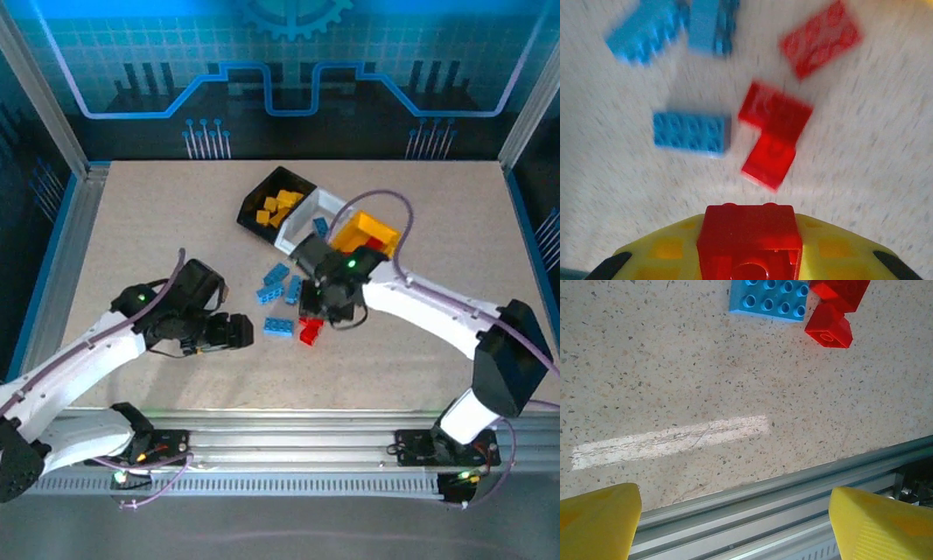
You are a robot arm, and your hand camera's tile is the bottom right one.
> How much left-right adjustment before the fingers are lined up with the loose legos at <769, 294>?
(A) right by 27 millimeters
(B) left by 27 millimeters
A
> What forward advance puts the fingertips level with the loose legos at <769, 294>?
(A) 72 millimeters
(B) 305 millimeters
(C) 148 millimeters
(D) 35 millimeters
C
